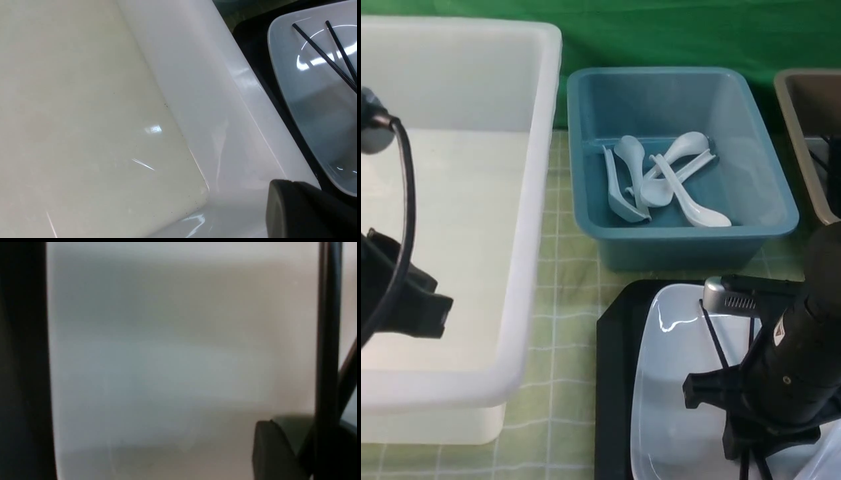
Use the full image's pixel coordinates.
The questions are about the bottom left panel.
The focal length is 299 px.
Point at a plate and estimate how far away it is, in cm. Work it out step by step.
Pixel: (171, 357)
Edge pixels: (50, 361), (315, 361)
Size in the image = 315 - 50 = 265 px
Actual size ≈ 10.7 cm
Distance from the camera = focal length · actual size / size in the image = 299 · 10.7 / 265 = 12.1 cm
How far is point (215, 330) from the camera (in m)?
0.112
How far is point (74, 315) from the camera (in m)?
0.119
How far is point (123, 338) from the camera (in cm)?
11.9
